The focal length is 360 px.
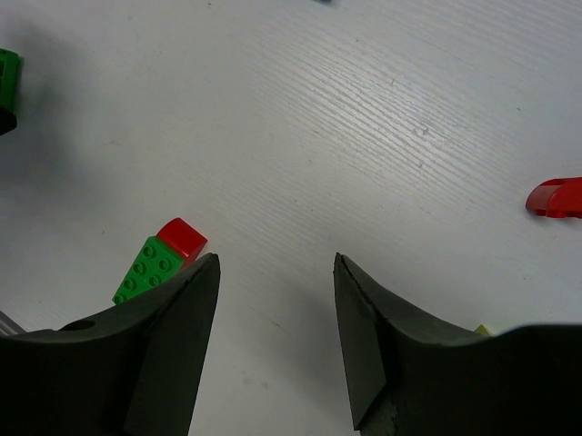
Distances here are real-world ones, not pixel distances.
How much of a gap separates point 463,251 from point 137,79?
0.929ft

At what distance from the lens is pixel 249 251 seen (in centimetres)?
27.8

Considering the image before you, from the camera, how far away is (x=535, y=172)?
22.6 centimetres

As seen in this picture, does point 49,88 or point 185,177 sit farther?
point 49,88

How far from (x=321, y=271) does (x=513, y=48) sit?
0.633 feet

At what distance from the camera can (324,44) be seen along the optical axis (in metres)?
0.251

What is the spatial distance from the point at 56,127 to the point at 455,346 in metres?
0.368

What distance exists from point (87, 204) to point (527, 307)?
353 mm

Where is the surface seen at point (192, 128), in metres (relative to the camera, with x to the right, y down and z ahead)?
(-0.078, -0.075, 0.281)

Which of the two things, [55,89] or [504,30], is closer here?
[504,30]

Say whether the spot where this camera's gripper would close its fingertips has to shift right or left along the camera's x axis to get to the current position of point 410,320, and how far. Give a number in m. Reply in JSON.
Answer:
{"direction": "right", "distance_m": 0.034}

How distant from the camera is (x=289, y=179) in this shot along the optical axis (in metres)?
0.266

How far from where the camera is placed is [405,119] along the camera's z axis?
0.795 feet

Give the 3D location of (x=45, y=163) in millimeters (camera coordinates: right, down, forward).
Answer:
(-224, -54, 320)

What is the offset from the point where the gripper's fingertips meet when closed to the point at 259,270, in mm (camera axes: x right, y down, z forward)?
(-18, 20, 128)

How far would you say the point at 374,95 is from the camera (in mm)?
246

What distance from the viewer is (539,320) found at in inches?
9.15

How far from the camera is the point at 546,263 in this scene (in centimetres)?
22.8

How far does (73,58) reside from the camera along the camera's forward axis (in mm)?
303

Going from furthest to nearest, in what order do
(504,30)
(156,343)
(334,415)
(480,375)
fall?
(334,415), (504,30), (156,343), (480,375)

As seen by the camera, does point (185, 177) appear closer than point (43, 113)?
Yes

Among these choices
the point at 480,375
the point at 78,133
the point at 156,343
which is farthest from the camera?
the point at 78,133

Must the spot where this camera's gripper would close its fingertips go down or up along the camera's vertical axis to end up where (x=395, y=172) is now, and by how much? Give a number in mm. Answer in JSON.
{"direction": "up", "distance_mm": 52}

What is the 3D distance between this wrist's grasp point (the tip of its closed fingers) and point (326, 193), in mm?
121

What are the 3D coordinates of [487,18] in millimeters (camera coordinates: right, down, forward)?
(126, -131, 225)

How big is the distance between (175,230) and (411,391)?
0.816 ft

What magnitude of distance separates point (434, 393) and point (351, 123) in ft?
0.721
